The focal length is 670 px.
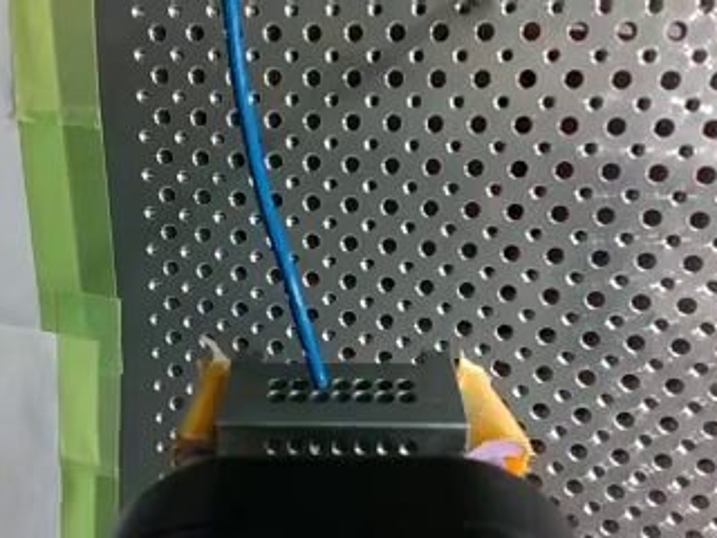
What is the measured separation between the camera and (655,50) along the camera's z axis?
0.987ft

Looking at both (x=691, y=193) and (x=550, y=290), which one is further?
(x=550, y=290)

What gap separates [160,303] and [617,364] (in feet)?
0.79

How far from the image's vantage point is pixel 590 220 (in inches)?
12.64

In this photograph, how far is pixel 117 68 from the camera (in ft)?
1.14

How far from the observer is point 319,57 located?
327mm

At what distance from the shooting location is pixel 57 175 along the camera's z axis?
1.204 ft

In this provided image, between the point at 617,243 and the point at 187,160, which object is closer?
the point at 617,243

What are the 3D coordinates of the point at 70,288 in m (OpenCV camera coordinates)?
(-0.165, 0.011, 0.381)

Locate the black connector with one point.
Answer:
[341, 406]

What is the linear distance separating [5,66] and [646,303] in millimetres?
350

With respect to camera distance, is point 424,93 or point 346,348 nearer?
point 424,93

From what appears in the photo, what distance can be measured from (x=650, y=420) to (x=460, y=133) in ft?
0.55

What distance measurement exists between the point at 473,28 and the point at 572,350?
160mm

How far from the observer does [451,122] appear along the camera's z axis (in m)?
0.32

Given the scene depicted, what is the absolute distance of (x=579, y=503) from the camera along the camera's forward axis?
0.35m

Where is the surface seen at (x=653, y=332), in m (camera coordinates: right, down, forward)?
(0.140, 0.031, 0.328)

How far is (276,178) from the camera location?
1.129ft
